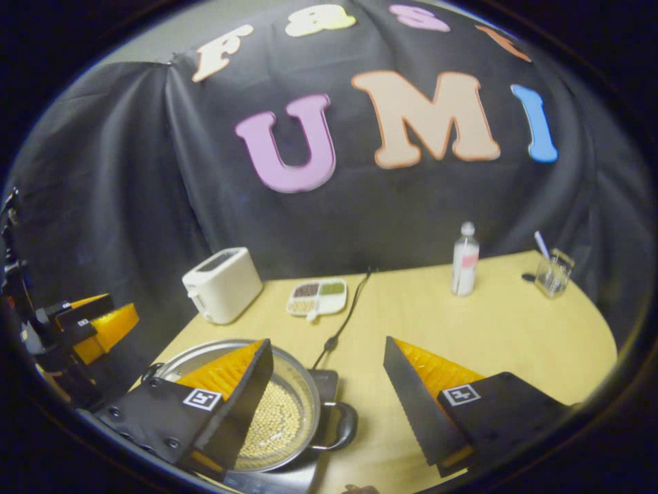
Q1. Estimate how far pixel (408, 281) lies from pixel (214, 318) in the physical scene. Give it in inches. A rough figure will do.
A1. 21 inches

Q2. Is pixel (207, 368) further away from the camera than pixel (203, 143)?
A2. no

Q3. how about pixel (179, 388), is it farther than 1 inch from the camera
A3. yes

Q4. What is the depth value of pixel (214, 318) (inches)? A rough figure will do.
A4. 19 inches

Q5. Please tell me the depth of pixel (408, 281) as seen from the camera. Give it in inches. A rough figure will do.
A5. 23 inches

